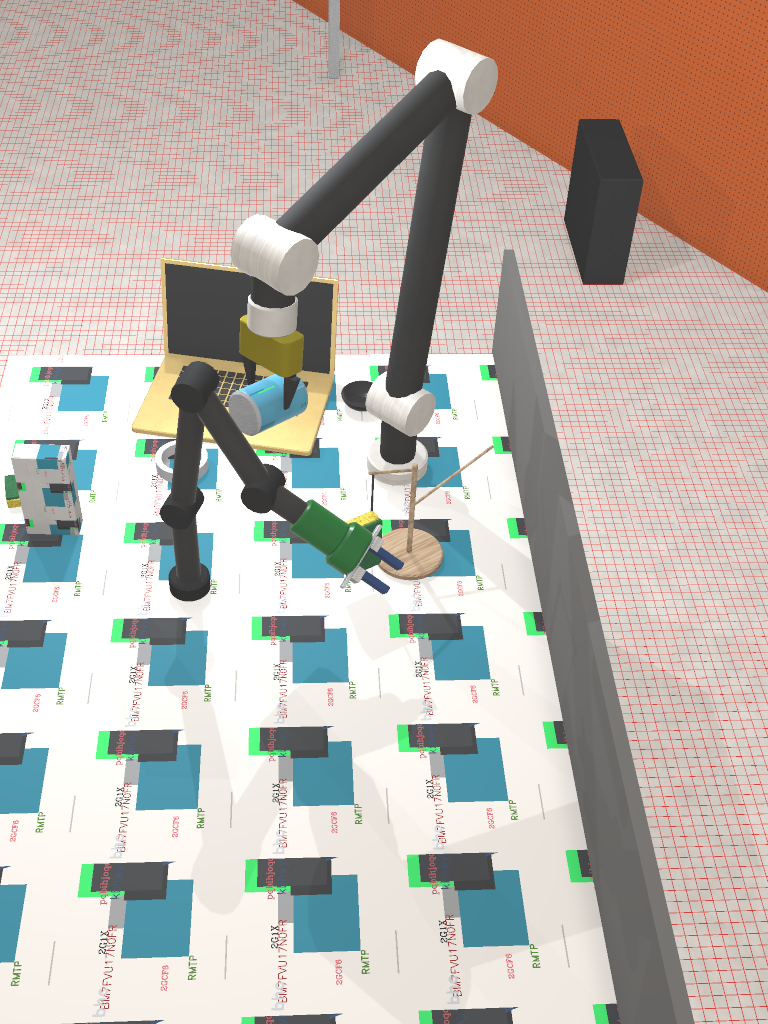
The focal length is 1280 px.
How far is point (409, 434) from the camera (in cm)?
233.4
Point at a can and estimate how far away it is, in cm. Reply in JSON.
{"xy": [265, 405], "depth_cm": 197.2}
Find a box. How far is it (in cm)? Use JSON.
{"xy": [47, 489], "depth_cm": 221.7}
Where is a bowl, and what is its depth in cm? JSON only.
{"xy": [356, 394], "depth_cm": 260.4}
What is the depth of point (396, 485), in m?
2.415
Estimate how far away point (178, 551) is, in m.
2.125
